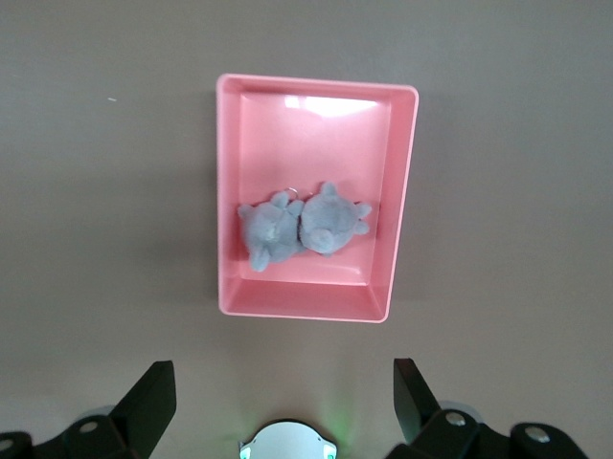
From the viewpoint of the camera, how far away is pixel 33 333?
65.5cm

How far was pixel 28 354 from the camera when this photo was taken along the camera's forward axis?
0.669m

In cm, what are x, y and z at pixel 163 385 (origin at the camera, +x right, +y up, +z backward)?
(-5.4, -5.8, -13.8)

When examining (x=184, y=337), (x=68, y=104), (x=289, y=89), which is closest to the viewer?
(x=289, y=89)

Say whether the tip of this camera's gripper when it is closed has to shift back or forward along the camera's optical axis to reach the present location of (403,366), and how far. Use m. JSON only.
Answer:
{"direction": "back", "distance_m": 0.024}

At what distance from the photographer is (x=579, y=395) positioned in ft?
2.266

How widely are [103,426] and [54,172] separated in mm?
590

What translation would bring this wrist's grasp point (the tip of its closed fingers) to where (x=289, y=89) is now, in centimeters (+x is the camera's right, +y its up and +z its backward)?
(-1.5, 25.1, -33.4)

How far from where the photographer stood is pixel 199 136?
21.65 inches

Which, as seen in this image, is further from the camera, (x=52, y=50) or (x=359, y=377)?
(x=359, y=377)

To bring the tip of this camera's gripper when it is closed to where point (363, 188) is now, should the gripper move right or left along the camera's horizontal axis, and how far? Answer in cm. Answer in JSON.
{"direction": "right", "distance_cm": 9.5}

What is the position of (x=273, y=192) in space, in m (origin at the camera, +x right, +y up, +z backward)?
(-0.055, 0.060, -0.579)

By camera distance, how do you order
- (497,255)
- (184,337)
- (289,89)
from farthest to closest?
(184,337)
(497,255)
(289,89)

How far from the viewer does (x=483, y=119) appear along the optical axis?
54.0 centimetres

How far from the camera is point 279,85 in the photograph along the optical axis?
472 millimetres

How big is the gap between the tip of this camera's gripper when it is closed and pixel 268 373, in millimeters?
556

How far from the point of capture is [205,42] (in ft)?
1.675

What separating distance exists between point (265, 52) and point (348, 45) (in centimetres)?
11.5

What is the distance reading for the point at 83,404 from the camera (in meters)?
0.703

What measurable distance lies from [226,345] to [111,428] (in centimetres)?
58.5

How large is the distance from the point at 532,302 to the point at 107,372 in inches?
30.32

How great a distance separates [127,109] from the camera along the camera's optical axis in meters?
0.538

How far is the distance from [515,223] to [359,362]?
1.170 ft

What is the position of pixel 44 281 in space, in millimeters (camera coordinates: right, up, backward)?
(-449, -86, -624)

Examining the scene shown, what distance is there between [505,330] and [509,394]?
0.467 ft

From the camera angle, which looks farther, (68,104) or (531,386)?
(531,386)

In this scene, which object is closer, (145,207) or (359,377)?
(145,207)
